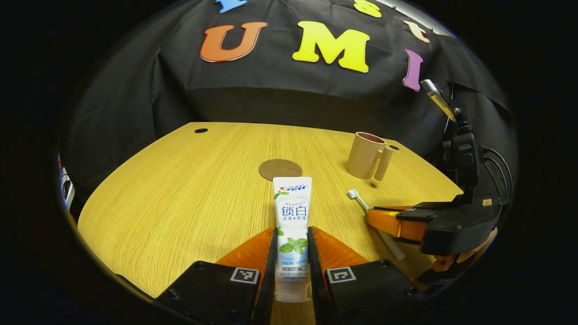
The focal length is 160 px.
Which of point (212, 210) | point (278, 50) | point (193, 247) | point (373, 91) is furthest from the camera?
point (373, 91)

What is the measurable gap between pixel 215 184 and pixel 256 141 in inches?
9.40

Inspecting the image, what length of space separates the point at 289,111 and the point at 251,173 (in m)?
0.411

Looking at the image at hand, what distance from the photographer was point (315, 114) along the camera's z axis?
61.4cm

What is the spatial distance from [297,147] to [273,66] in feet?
1.305

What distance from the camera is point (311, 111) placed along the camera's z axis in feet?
1.992

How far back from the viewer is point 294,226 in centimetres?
12.9

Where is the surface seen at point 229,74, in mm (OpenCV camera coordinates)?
(-242, -403, 497)

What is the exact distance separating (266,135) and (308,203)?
1.370 ft

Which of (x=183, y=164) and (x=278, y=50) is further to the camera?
(x=278, y=50)

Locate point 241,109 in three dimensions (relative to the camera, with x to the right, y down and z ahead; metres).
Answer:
(-0.195, -0.248, 0.582)

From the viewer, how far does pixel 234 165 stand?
1.044 feet

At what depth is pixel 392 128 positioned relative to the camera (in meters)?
0.644

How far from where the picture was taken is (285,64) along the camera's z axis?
19.67 inches

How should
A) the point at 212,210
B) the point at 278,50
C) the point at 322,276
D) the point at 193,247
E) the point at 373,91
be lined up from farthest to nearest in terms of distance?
the point at 373,91
the point at 278,50
the point at 212,210
the point at 193,247
the point at 322,276

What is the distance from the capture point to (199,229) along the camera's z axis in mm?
158

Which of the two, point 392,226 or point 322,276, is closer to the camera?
point 322,276

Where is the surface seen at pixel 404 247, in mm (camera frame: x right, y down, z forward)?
(167, 139, 143)

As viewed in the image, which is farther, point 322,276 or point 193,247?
point 193,247

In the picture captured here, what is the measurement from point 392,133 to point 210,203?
2.727ft

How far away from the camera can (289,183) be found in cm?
14.3

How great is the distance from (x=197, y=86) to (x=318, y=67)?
513mm

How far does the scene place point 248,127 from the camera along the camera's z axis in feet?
1.865
